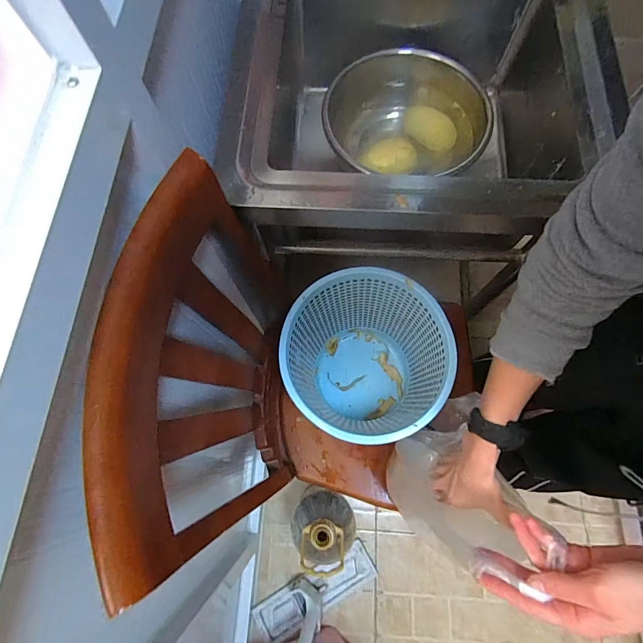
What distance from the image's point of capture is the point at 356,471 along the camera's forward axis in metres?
0.726

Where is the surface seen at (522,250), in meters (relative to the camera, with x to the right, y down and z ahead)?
(0.390, -0.138, 0.706)

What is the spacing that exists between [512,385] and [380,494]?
0.408 metres

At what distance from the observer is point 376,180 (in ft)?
1.684

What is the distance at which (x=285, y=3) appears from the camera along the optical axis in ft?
2.116

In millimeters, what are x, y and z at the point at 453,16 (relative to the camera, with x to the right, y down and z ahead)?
(259, -597, 712)

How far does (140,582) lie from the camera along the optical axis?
0.285m

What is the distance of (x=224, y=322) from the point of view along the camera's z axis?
538 millimetres

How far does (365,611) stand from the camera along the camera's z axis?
100.8cm

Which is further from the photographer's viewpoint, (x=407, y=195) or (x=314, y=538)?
(x=314, y=538)

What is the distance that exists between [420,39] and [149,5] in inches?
23.62

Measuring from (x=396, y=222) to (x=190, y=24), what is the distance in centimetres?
54.9

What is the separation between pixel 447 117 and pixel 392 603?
4.091 ft

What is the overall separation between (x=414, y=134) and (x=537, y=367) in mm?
601

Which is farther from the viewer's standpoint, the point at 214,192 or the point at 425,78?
the point at 425,78

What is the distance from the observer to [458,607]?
101.4 centimetres

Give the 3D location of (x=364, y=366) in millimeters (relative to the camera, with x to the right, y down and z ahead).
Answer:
(91, 97, 779)

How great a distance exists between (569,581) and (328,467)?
1.571 ft

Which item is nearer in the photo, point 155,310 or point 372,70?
point 155,310

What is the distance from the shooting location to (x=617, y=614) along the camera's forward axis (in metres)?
0.271

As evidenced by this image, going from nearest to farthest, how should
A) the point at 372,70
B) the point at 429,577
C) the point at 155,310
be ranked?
the point at 155,310, the point at 372,70, the point at 429,577

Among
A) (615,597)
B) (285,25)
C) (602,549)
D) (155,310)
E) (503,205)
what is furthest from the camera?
(285,25)

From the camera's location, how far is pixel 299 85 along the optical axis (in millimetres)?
816
